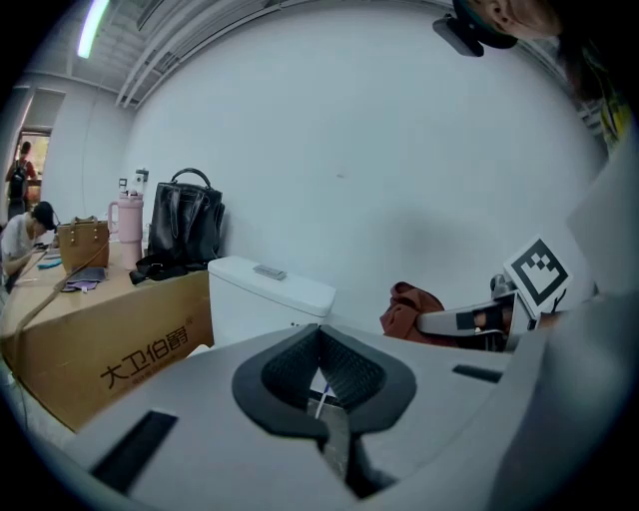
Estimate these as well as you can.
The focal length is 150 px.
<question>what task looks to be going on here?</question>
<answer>It looks like someone is using hand-held grippers around a white toilet, maybe to record a cleaning or handling demo, but the exact task isn't clear.</answer>
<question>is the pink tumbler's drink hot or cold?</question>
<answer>Can't tell from the photo what temperature it is, or whether there's a drink in it at all.</answer>
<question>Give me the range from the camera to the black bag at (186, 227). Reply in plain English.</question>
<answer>Around 40.3 cm.</answer>
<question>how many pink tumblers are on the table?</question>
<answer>There is one pink tumbler on the table.</answer>
